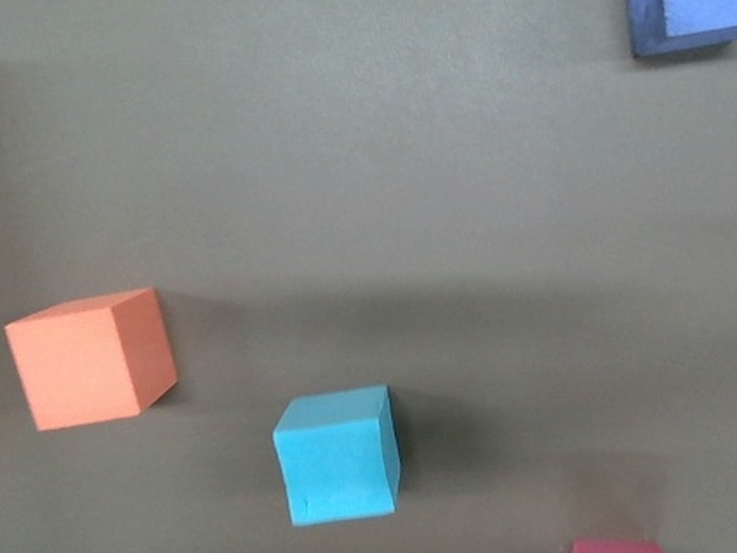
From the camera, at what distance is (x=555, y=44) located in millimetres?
385

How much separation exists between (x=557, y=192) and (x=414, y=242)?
9.0 cm

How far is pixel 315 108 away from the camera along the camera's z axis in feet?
1.32

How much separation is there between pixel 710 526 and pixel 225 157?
15.58 inches

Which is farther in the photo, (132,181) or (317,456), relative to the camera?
(132,181)

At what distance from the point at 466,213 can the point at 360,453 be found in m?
0.15

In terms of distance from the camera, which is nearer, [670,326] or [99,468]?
[670,326]

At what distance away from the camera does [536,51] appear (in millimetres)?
386

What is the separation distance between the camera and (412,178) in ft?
1.33

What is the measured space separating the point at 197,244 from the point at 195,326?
0.05m

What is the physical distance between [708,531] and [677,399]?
10.1cm

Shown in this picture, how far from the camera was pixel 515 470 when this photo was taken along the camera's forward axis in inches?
16.94

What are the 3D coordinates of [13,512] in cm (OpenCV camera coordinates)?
(-24.2, 16.2, 46.9)

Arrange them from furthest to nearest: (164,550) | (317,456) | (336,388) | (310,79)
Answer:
(164,550)
(336,388)
(310,79)
(317,456)

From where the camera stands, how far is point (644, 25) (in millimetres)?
355

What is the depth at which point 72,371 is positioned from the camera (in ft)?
1.24

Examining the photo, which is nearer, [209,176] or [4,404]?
[209,176]

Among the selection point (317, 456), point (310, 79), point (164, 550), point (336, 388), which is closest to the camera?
point (317, 456)

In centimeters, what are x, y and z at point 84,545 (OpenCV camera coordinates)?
(-19.6, 18.6, 46.9)

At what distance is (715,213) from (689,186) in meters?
0.02

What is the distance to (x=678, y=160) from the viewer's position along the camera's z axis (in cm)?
38.8

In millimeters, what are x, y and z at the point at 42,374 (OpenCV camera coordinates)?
(-176, 54, 379)

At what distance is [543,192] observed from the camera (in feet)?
1.31
